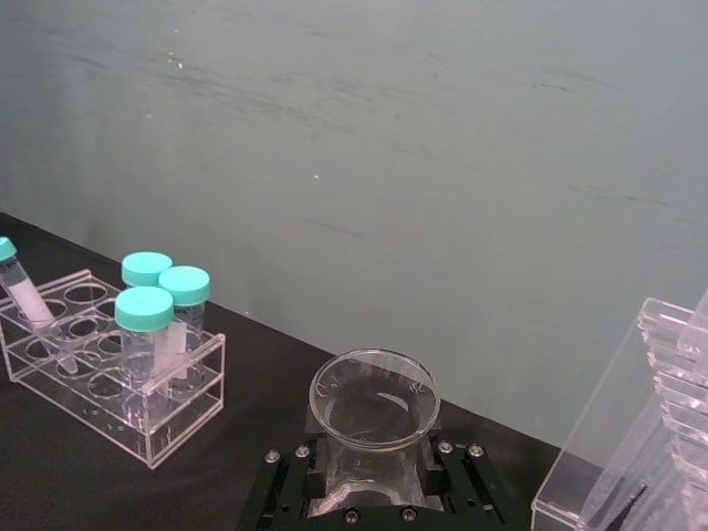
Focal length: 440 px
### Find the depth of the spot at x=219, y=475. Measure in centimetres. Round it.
Approximately 31 cm

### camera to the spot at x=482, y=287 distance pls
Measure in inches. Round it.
Approximately 30 in

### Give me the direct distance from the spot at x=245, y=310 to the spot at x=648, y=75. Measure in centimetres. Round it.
Approximately 85 cm

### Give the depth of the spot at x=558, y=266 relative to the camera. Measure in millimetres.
Approximately 680 mm

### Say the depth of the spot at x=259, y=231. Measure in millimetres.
Approximately 901 mm

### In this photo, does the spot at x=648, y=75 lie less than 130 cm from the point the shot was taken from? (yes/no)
Yes

